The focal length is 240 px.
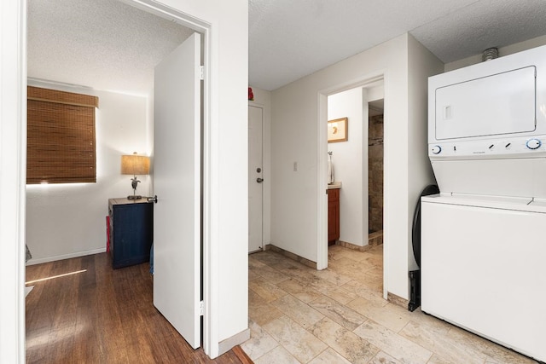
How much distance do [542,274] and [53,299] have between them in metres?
3.64

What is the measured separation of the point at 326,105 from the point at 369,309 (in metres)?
2.09

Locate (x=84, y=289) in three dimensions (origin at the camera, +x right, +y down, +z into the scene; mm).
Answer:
(-1821, 1036, 2357)

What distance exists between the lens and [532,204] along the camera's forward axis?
152cm

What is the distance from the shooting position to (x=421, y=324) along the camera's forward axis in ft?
5.96

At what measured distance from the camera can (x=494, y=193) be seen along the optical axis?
1.74 m

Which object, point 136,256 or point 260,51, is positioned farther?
point 136,256

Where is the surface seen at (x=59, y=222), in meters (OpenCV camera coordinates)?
(-2.73, 0.51, 3.13)

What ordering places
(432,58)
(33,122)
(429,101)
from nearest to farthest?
1. (429,101)
2. (432,58)
3. (33,122)

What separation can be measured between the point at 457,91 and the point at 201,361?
97.4 inches

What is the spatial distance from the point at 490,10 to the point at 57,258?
4.98 metres

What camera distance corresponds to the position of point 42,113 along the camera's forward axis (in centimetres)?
295

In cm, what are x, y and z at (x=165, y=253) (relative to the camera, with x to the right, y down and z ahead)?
(-83, 55, 188)

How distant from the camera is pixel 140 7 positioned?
1.27 metres

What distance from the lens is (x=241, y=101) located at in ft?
5.17

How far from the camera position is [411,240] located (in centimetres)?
205

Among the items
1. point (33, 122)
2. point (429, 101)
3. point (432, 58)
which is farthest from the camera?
point (33, 122)

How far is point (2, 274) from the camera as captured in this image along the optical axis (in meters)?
0.91

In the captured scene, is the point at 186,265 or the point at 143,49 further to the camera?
the point at 143,49

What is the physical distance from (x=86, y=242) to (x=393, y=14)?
13.9ft

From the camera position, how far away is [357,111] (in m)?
3.51

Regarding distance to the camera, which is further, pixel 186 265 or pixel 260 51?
pixel 260 51

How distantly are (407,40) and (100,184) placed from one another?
3.92m
